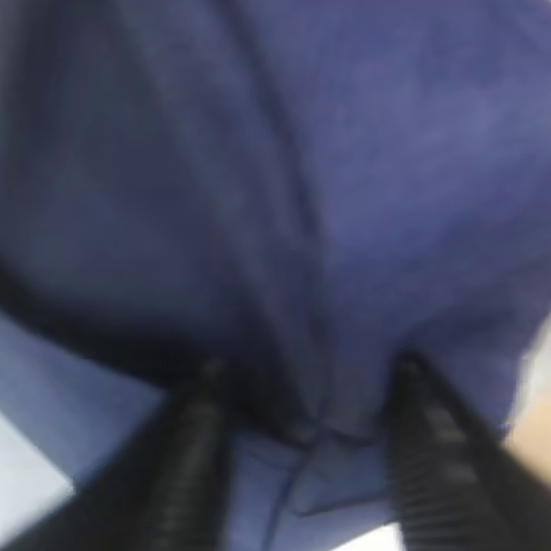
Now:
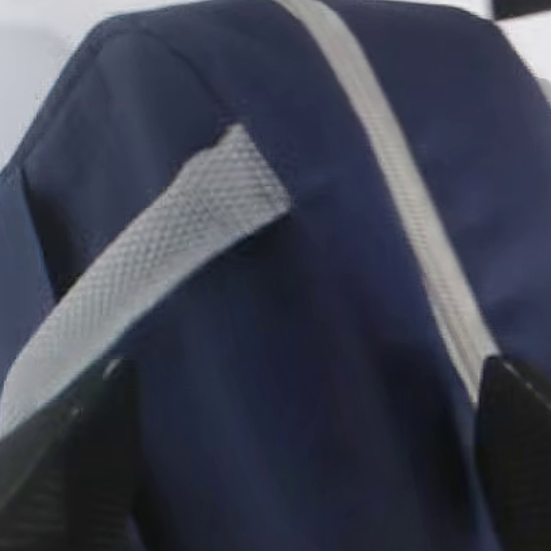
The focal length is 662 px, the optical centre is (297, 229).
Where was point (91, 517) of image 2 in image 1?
on the gripper
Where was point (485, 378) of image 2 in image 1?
on the gripper
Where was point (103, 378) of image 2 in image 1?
on the gripper
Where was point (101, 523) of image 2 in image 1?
on the gripper
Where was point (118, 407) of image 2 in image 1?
on the gripper
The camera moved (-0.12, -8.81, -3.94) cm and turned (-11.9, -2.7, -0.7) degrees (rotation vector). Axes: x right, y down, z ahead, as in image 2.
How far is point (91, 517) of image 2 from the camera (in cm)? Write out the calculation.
In image 1: it moves with the camera, so can't triangulate
Depth ≈ 9.6 cm
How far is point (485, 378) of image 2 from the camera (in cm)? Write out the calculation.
In image 1: it moves with the camera, so can't triangulate
Depth ≈ 11.4 cm
